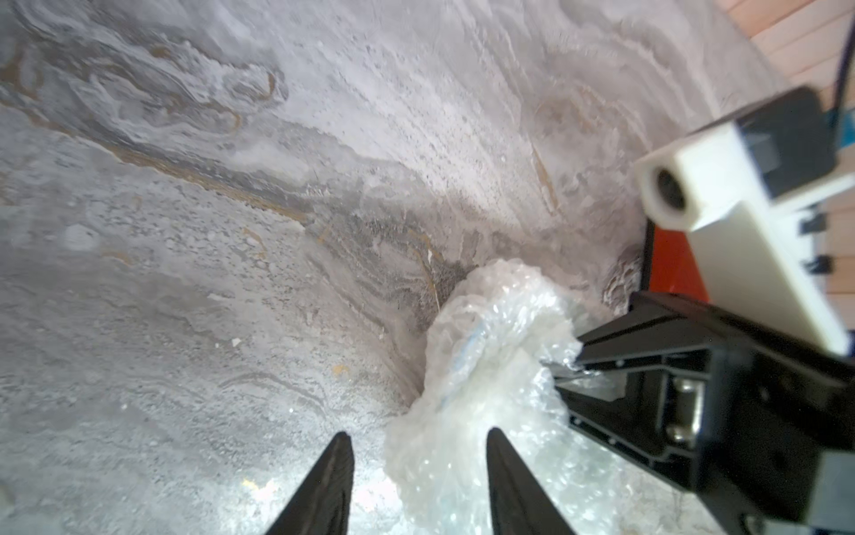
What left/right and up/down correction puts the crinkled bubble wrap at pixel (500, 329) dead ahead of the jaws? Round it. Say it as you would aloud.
right by four centimetres, up by zero centimetres
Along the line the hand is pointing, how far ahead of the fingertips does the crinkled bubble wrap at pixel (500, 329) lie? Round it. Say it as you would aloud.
five centimetres
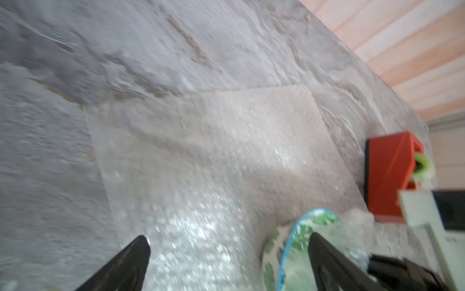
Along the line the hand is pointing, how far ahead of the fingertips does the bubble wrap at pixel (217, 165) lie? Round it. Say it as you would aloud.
nine centimetres
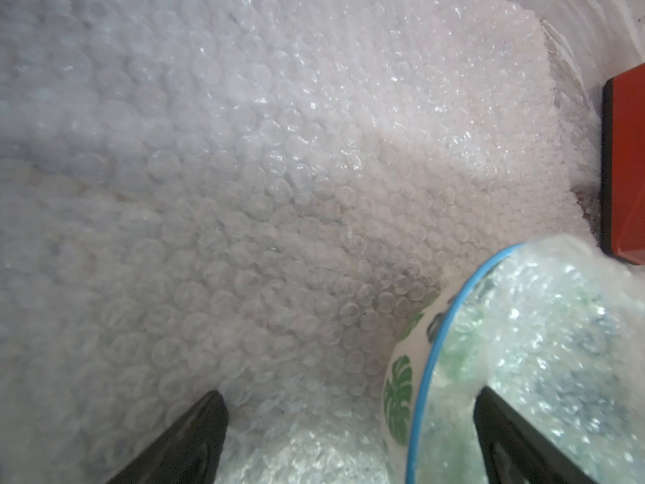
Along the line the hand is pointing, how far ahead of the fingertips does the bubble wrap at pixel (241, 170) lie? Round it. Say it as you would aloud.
five centimetres
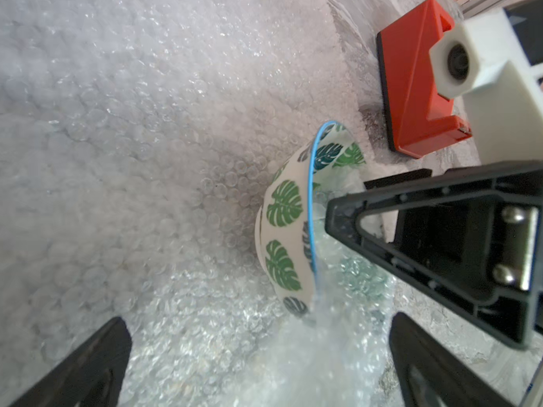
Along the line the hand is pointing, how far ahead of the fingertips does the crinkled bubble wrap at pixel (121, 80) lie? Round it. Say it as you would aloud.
ten centimetres
